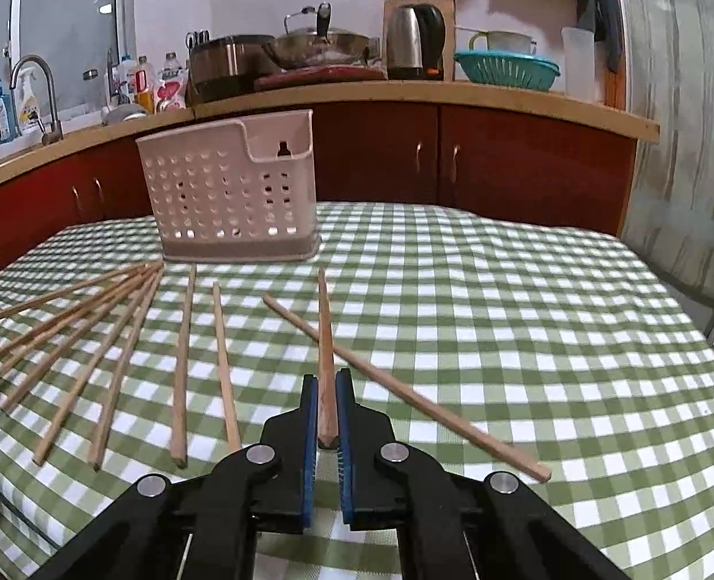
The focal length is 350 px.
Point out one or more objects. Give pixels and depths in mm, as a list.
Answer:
- holder (232, 191): 317 mm

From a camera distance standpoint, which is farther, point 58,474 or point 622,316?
point 622,316

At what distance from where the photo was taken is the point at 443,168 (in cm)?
63.0

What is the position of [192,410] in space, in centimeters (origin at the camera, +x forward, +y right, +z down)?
(18.4, -9.6, 7.1)

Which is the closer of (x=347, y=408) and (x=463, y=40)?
(x=347, y=408)

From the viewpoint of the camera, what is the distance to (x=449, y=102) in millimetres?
548

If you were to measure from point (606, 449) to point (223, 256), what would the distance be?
372 millimetres

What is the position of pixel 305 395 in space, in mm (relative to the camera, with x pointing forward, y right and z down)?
(109, -16, 34)

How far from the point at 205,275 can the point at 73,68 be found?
152.9cm

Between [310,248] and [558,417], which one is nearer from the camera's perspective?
[558,417]

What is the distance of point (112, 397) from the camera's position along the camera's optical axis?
0.179 m

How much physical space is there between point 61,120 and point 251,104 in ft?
3.026

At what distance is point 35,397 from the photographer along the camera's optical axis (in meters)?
0.175

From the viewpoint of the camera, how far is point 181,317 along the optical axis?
10.64 inches

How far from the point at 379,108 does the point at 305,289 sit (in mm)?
490

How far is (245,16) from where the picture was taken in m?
1.193

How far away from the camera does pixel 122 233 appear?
469mm

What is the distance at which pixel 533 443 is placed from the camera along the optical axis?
0.162m
